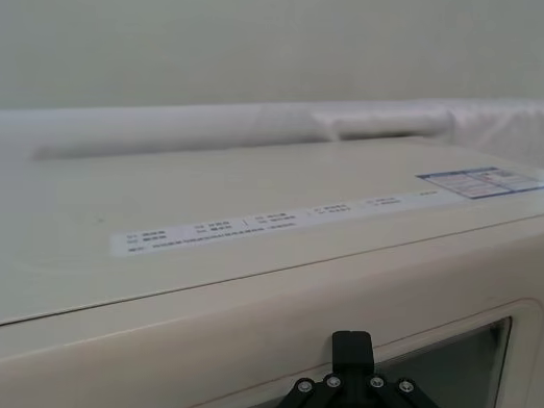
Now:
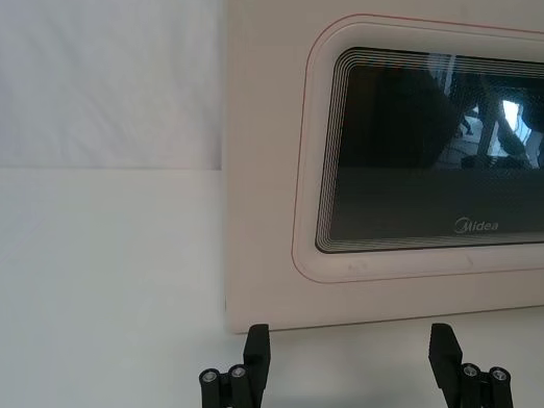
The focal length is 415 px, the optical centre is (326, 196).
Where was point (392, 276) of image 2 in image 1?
out of view
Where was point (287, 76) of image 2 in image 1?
out of view
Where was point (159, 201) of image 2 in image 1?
out of view
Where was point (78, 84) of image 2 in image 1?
out of view
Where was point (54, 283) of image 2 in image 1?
out of view
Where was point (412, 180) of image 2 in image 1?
out of view
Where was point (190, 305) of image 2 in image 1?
out of view
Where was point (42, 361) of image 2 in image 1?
out of view
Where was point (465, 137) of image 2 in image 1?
out of view
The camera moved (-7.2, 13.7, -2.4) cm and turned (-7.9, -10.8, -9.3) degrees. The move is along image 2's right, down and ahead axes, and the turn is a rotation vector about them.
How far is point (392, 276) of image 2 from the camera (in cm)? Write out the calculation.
Match in image 1: out of view, so can't triangulate
Depth by eye ≈ 27.7 cm
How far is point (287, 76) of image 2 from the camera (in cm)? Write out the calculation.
Match in image 1: out of view, so can't triangulate
Depth by eye ≈ 19.8 cm
